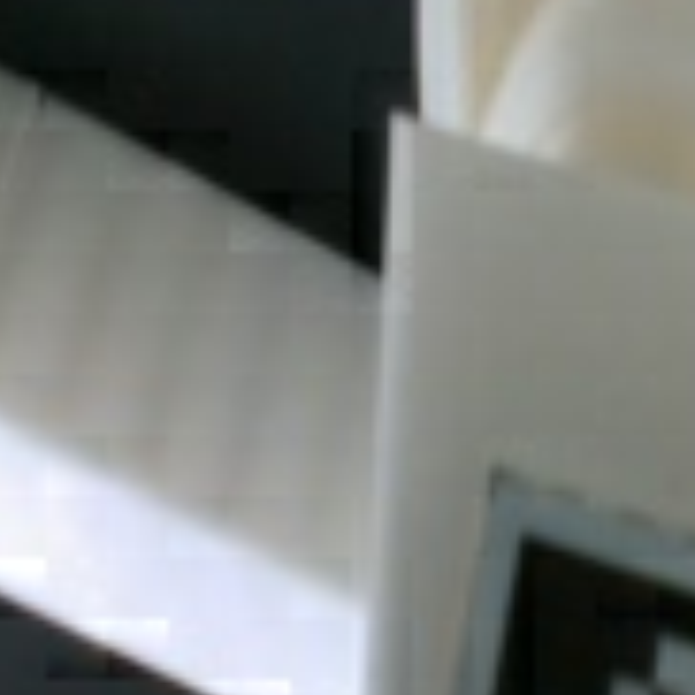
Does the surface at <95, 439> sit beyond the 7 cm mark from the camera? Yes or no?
Yes.
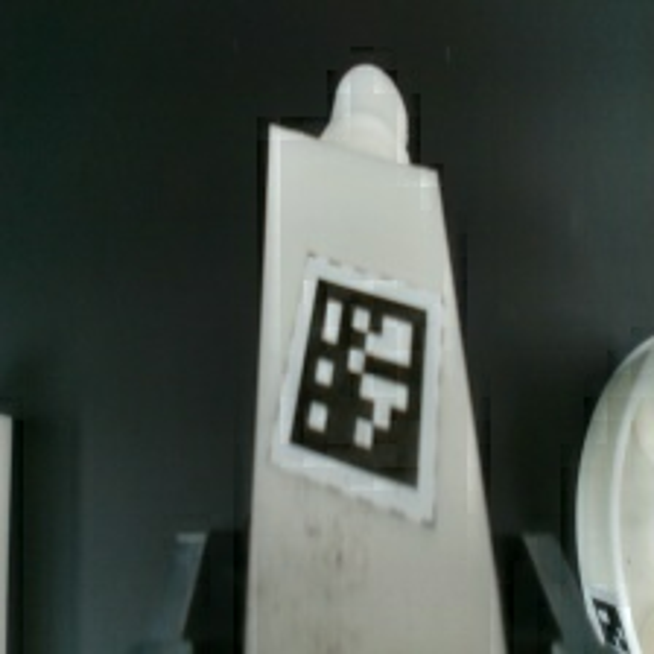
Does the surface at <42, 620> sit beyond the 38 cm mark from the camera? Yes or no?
No.
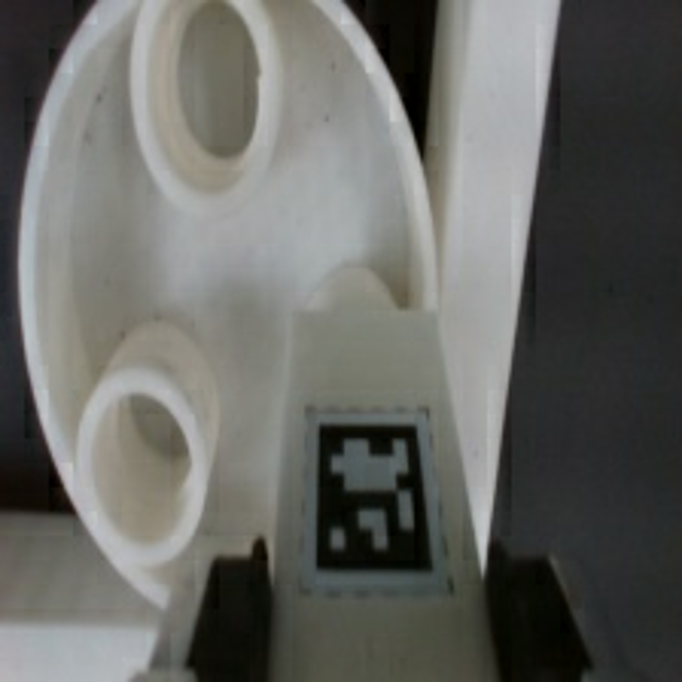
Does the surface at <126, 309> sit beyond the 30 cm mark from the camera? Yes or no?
No.
